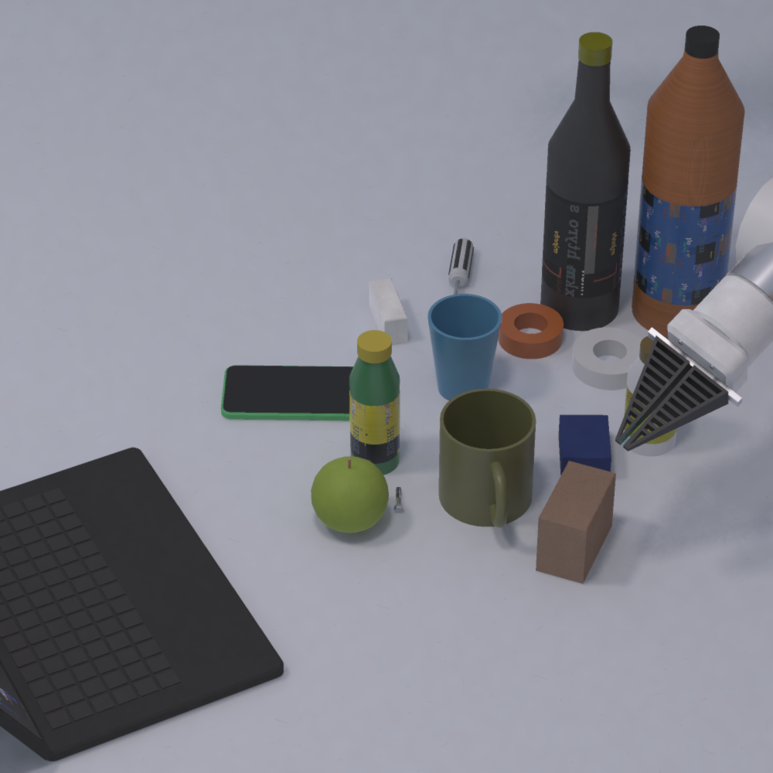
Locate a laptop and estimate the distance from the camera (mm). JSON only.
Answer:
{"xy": [113, 610], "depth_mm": 2100}

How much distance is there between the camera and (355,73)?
274.8 centimetres

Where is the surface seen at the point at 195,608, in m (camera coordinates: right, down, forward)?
(-0.159, 0.186, 2.102)

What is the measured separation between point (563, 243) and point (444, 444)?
11.08 inches

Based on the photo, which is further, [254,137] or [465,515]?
[254,137]

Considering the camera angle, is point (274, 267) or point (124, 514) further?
point (274, 267)

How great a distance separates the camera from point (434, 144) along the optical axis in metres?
2.642

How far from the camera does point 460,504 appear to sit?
86.12 inches

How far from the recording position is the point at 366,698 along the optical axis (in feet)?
6.693

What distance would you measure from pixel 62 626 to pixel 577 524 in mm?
438

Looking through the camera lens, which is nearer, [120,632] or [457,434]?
[120,632]

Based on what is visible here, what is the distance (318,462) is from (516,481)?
0.195 metres

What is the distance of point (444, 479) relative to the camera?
2189 millimetres

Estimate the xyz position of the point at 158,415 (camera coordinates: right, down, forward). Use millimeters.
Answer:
(-210, 27, 2310)

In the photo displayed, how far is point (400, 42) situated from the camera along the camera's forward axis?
110.02 inches

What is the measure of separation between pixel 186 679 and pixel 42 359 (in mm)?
453

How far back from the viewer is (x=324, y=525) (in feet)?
7.207

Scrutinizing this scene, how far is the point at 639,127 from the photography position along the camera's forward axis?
8.750 ft
